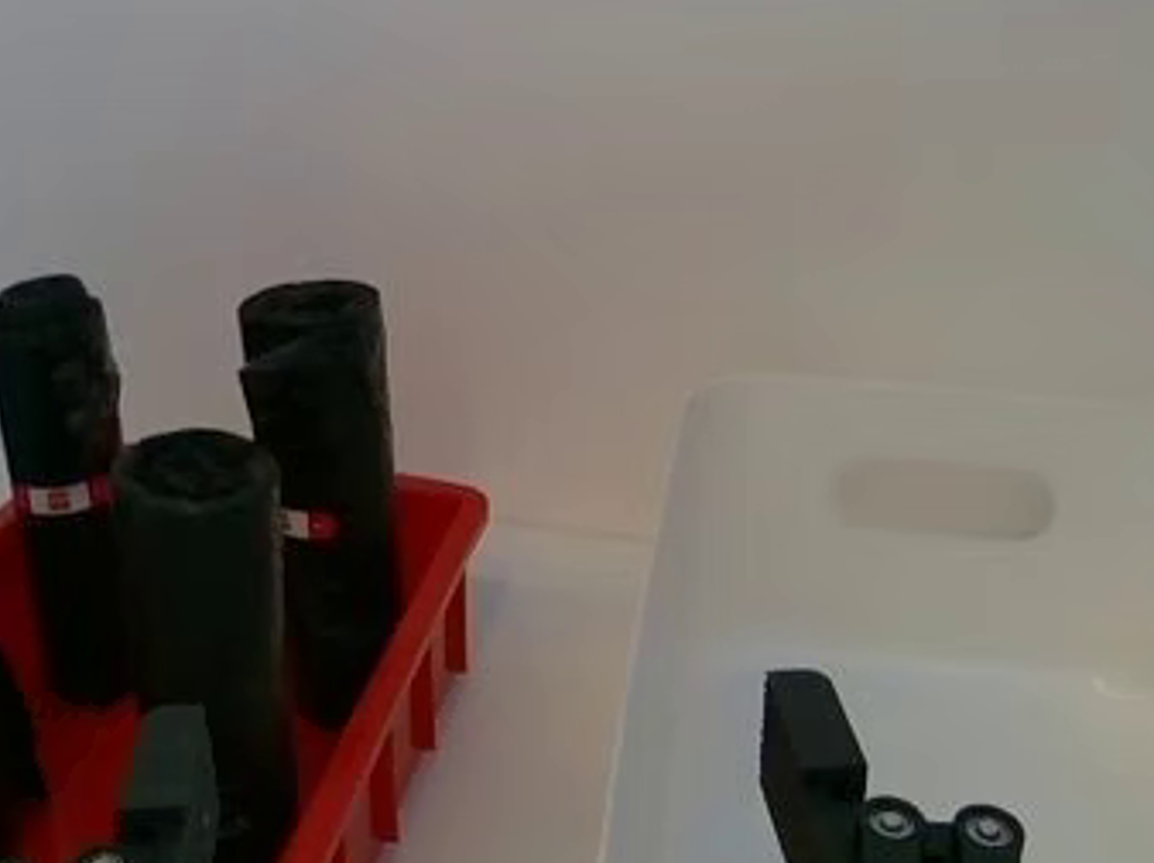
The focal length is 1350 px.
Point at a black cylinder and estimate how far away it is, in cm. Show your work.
Location: (200, 488)
Endpoints: (142, 688), (282, 679)
Apparent size = √((282 − 142)² + (688 − 679)²) = 140 px
True size ≈ 3.6 cm
Distance from the camera = focal length × true size / apparent size = 1350 × 3.6 / 140 = 34.7 cm
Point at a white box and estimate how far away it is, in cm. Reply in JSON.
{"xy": [1083, 618], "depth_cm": 48.7}
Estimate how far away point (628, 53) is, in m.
0.533
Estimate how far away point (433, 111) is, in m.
0.566
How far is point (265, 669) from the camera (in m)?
0.349
